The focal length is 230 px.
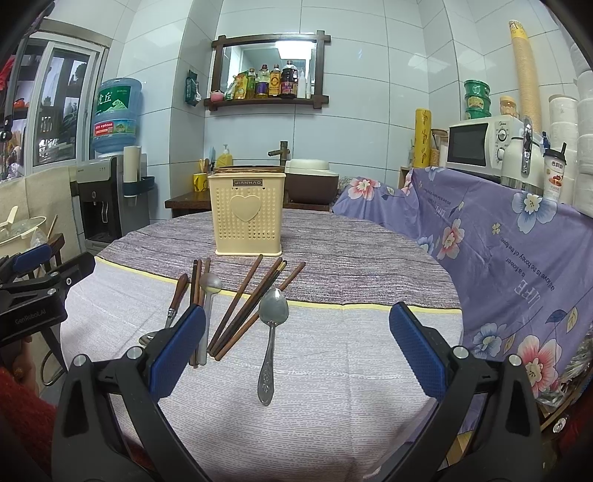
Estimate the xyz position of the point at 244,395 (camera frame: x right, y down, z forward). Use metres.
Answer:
(-0.047, 0.138, 0.163)

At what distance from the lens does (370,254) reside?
0.461 meters

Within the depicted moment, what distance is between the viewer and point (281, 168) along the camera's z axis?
3.463ft

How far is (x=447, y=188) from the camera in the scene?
799mm

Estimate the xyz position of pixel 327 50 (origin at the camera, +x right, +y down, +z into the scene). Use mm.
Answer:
(195, -1219, 1085)

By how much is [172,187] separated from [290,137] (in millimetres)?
757

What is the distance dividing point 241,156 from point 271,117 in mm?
314

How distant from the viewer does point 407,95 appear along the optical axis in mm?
1153

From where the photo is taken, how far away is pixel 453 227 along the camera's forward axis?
2.318ft

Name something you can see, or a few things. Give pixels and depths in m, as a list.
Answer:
- steel spoon [272,326]: 0.257 m
- upright cream utensil holder [248,215]: 0.414 m
- round table [334,408]: 0.153 m

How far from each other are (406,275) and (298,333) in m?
0.232

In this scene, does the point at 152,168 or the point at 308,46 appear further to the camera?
the point at 308,46

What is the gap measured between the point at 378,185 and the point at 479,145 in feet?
1.673

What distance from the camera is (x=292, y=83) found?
3.577 feet

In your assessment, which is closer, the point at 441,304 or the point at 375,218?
the point at 441,304

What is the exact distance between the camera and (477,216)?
22.95 inches

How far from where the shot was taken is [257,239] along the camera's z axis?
1.427 ft

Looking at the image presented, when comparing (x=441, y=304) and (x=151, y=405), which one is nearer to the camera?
(x=151, y=405)
